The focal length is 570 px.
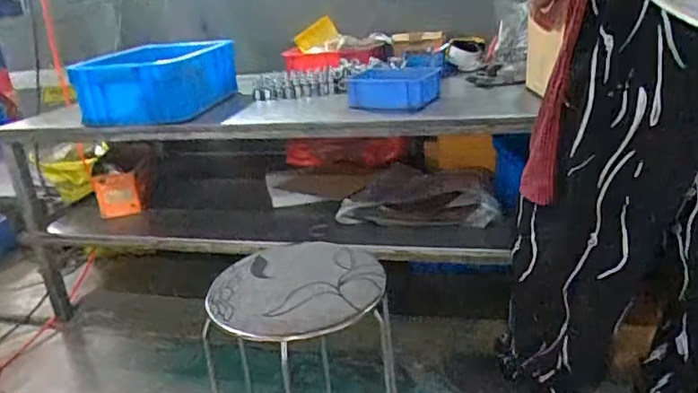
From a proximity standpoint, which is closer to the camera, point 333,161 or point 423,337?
point 423,337

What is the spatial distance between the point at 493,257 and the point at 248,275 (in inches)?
24.82

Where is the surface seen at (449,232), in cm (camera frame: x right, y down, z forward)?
(26.5, 9.5, 148.5)

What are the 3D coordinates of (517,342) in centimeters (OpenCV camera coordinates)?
(34.2, 29.7, 115.2)

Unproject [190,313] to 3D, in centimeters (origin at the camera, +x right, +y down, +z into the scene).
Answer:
(-50.1, 37.0, 179.1)

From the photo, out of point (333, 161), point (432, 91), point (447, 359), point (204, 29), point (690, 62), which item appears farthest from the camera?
point (204, 29)

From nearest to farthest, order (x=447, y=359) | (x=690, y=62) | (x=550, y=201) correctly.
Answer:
(x=690, y=62) → (x=550, y=201) → (x=447, y=359)

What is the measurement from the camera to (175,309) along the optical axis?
6.053 feet

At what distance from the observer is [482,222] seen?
1.425 meters

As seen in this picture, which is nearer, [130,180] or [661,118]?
[661,118]

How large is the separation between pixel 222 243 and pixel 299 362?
0.375 meters

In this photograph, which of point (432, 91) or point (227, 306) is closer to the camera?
point (227, 306)

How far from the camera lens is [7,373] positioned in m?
1.597

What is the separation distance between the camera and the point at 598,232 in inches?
38.03

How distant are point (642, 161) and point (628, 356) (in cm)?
68.1

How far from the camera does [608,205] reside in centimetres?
92.3

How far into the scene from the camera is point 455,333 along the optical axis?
1.575 metres

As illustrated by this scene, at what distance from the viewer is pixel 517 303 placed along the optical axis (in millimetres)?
1127

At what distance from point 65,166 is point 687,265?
6.802 ft

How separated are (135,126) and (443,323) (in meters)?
0.982

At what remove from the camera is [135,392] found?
4.862ft

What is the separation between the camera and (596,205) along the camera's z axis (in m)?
0.929

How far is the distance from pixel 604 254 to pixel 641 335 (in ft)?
1.564
